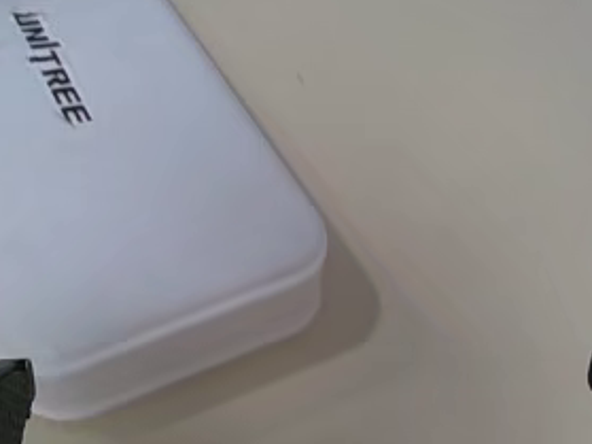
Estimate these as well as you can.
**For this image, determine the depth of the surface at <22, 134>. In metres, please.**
~0.207 metres

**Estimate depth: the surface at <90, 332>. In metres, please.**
~0.174 metres

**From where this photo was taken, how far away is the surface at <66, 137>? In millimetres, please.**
~207 millimetres

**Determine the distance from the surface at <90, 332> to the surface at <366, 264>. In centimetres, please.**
~8.5 centimetres

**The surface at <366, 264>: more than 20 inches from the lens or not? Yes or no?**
no

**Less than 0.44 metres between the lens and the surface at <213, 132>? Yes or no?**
yes

